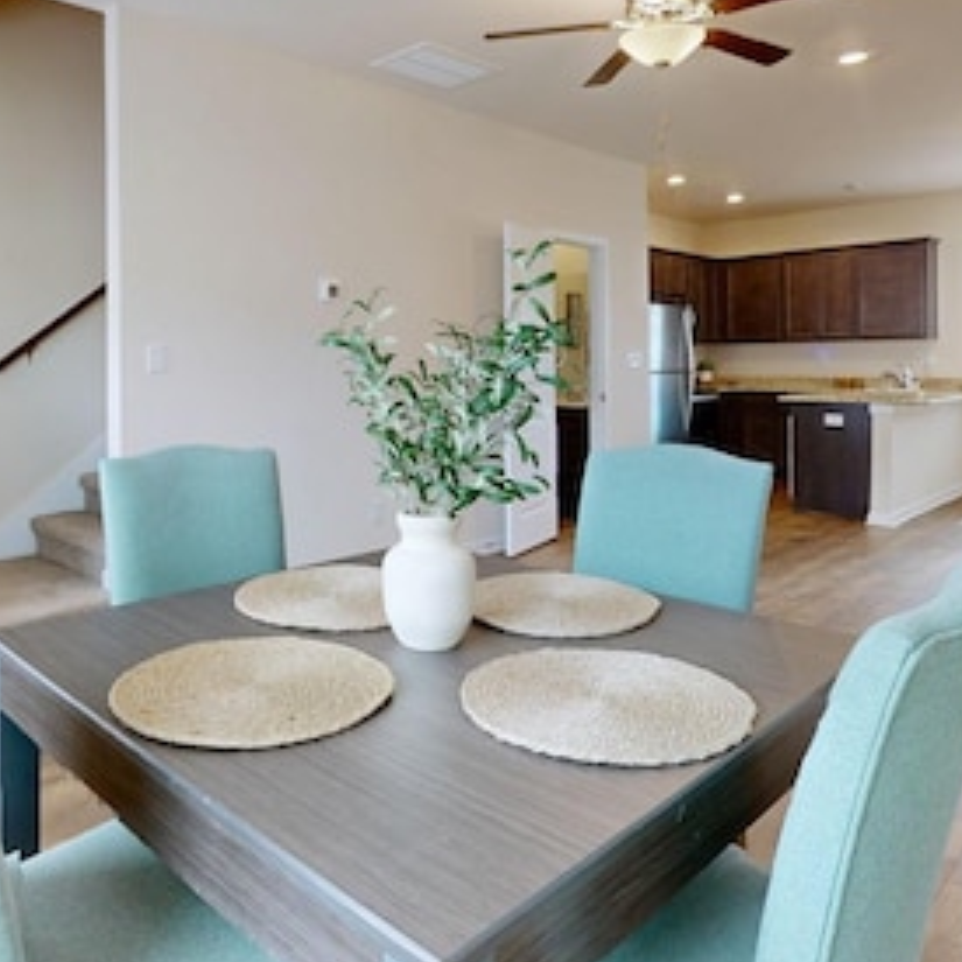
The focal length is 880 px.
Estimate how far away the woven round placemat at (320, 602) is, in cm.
167.3
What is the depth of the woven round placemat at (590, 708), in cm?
115.8
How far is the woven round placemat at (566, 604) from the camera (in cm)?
161.5
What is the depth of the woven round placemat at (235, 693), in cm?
122.6
